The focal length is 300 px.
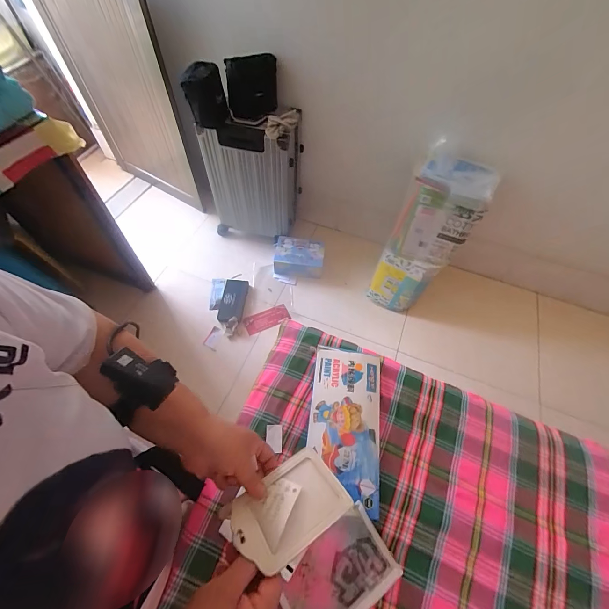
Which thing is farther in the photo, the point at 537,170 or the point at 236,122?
the point at 537,170

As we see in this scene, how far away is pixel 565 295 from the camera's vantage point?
1.565 metres

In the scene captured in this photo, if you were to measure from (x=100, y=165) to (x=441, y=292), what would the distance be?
2.144m

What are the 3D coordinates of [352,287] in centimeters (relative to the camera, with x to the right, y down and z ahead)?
(23.4, -8.1, 145.2)

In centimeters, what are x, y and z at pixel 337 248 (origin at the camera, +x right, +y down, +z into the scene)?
(16.8, -28.4, 151.2)

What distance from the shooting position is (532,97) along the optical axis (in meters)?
1.020

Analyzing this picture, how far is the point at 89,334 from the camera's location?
295 millimetres

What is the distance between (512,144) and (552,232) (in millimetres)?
534

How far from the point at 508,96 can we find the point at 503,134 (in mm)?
181

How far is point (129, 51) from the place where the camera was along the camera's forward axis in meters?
1.159

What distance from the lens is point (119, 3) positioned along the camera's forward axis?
0.982m

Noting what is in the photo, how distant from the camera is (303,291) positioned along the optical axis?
1.462m

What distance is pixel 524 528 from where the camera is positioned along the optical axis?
554 millimetres

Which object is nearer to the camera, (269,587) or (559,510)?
(269,587)

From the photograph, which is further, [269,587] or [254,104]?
[254,104]

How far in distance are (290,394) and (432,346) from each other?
92.2 cm

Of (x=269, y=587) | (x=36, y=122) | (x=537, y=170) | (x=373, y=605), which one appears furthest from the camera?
(x=537, y=170)

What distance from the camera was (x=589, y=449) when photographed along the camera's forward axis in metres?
0.636

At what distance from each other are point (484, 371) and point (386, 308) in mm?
498

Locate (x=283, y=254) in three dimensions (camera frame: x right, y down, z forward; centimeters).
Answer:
(-10.5, -24.8, 146.6)

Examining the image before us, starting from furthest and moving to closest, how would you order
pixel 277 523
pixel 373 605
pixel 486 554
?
1. pixel 486 554
2. pixel 373 605
3. pixel 277 523

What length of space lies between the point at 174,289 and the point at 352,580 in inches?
51.26

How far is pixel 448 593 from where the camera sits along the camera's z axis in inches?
19.83
